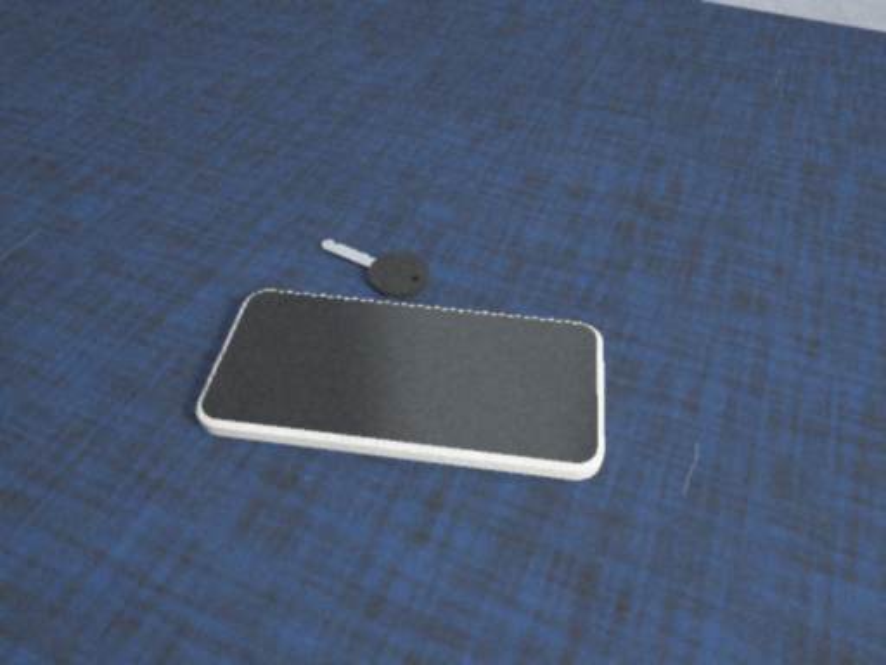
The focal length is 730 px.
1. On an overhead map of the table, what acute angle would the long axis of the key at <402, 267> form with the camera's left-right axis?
14 degrees.
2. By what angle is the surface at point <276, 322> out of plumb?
90 degrees.
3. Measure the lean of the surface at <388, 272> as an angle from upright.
90 degrees.
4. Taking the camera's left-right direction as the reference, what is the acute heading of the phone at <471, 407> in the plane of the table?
8 degrees.
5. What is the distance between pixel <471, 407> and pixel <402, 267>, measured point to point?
0.085m.
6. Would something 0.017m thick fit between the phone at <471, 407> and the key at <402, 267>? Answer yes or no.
No.
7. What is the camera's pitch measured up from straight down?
43 degrees.
